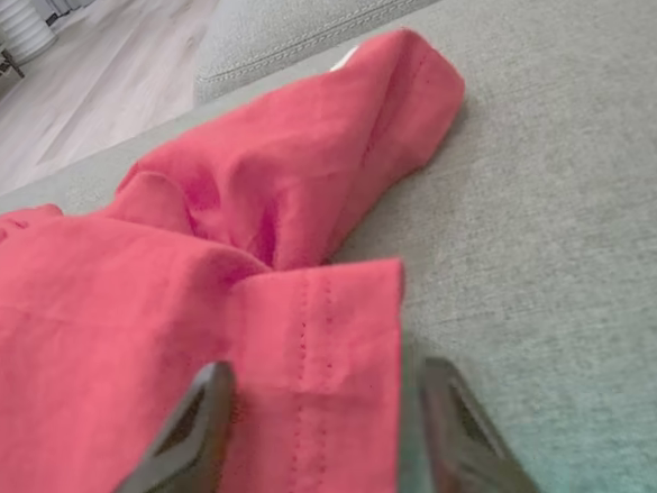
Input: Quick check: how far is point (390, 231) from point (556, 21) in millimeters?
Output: ~117mm
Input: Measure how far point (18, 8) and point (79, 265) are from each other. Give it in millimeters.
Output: ~3371mm
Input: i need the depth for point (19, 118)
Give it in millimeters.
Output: ~2229mm
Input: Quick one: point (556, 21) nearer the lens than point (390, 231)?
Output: No
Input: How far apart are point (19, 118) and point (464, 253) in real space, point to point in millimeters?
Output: ~2483mm
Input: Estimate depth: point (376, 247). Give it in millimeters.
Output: ~153mm
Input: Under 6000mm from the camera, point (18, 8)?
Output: Yes
